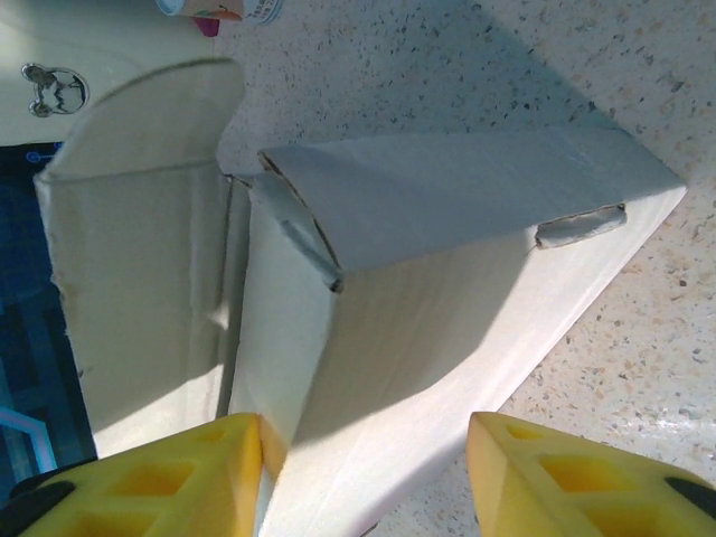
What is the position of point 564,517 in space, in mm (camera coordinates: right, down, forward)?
(26, 31, 55)

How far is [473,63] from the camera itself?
0.178 meters

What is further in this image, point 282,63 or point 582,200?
point 282,63

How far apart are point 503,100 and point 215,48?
0.954 ft

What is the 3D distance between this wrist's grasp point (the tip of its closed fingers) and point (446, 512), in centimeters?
19.9

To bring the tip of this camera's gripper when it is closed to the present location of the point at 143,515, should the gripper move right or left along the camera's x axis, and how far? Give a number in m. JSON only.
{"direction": "left", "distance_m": 0.031}

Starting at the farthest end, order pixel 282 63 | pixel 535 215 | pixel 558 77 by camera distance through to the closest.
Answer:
pixel 282 63 → pixel 558 77 → pixel 535 215

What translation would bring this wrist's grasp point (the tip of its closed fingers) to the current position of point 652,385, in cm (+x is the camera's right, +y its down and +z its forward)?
(10.0, 0.4, 5.6)

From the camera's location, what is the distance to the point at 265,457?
0.091 metres

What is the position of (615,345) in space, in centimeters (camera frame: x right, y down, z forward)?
(9.2, 2.6, 15.7)

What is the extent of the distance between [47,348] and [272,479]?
0.672 m

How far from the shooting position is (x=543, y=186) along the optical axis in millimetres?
98

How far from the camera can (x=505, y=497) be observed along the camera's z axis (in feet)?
0.238

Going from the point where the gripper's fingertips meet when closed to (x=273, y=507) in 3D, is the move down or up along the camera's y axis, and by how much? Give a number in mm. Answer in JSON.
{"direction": "down", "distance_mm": 18}

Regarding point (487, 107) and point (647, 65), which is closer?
point (647, 65)

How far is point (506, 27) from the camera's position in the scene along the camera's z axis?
0.163 meters

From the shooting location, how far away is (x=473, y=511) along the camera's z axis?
0.236 meters

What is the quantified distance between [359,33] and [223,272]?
0.189 metres

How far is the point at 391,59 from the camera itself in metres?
0.213

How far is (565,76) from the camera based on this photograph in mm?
151

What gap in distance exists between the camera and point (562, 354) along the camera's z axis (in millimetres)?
175

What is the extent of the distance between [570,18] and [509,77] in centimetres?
2.7

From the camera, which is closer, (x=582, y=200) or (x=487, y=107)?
(x=582, y=200)

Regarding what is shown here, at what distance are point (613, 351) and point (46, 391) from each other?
0.699 meters

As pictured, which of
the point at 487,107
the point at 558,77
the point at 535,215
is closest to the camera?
the point at 535,215

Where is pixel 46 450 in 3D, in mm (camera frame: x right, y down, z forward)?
(-422, 239, 584)
